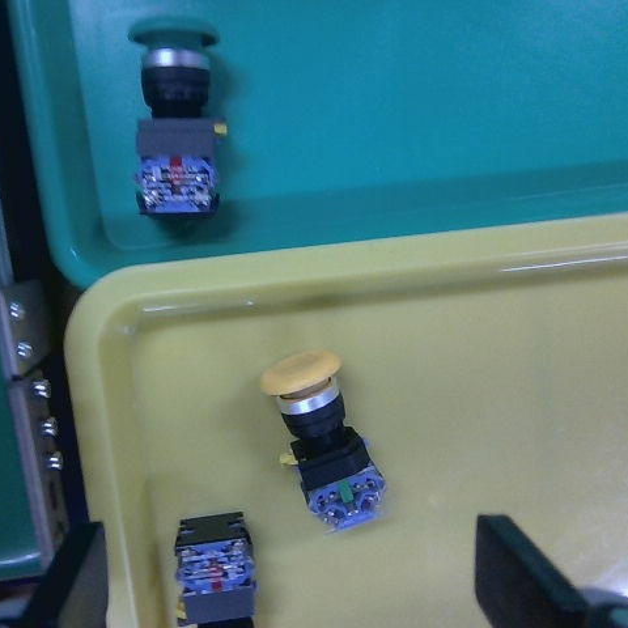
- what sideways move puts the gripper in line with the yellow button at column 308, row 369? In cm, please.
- 1.8cm right
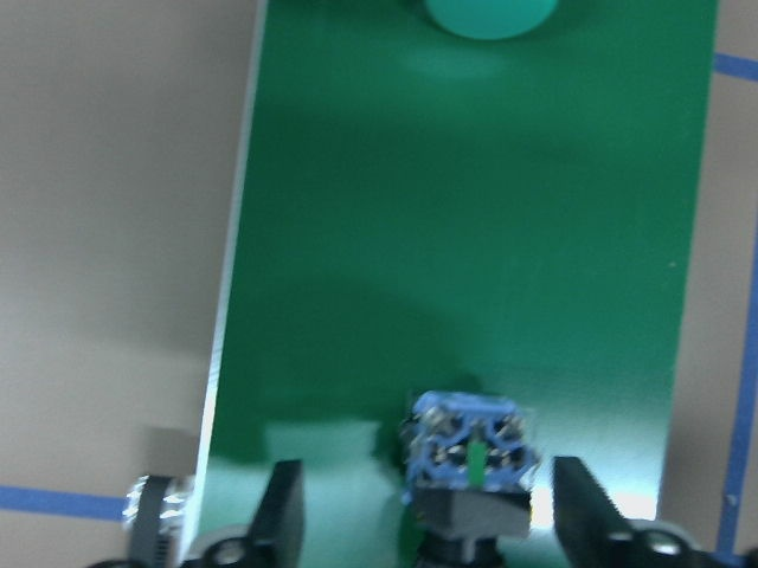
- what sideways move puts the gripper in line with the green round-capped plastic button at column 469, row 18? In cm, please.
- 1.5cm right
